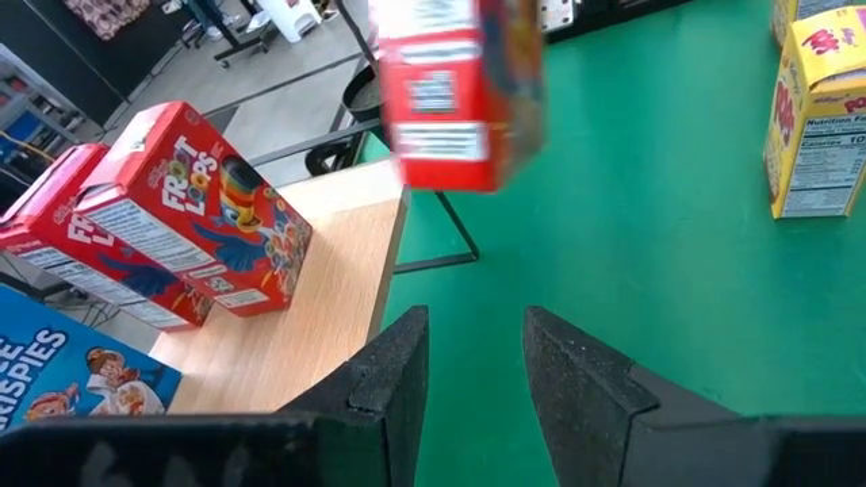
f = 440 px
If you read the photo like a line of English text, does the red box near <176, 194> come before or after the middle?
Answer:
Before.
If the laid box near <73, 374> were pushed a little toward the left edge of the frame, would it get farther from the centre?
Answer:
Yes.
